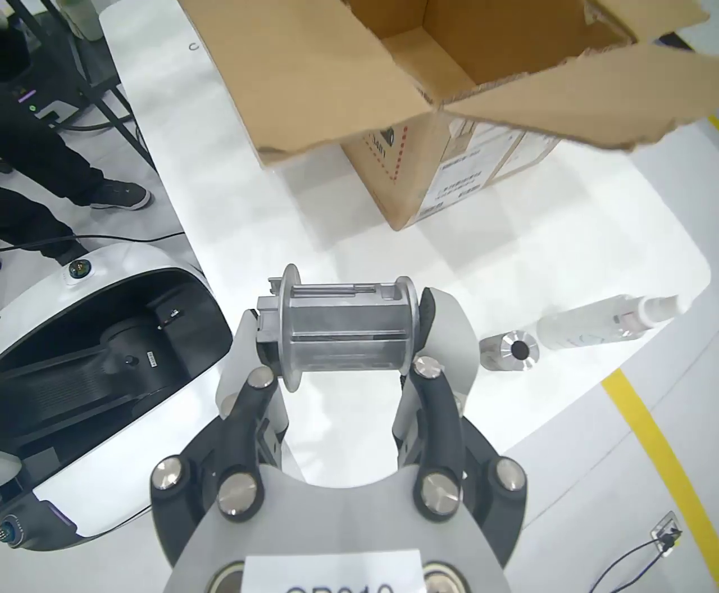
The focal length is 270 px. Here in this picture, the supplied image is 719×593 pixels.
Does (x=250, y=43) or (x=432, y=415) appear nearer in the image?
(x=432, y=415)

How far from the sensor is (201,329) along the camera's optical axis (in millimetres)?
696

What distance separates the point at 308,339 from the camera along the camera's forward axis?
107 mm

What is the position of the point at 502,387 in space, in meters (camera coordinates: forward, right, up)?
(0.294, 0.164, -0.104)

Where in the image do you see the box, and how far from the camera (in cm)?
(426, 72), 38.9 cm

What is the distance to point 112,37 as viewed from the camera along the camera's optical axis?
1.408 feet

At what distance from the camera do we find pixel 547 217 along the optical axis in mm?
343

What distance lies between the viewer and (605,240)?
33.8 cm

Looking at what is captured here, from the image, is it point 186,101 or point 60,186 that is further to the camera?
point 60,186

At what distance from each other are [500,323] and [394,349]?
25.5 centimetres

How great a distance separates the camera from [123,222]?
1.01 meters

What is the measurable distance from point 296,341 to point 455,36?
1.613ft

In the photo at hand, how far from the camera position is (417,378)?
0.08 m

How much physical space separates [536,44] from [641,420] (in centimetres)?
122.2

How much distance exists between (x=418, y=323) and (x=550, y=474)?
1.09 m

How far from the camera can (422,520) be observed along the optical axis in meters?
0.05

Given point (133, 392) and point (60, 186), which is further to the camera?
point (60, 186)

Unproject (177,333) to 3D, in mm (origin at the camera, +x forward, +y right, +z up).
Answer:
(691, -452, -106)

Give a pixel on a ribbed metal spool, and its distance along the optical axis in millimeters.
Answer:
(346, 327), 107 millimeters

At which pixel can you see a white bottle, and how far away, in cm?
(601,321), 22.9 cm

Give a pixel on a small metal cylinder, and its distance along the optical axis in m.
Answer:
(509, 351), 0.264 m
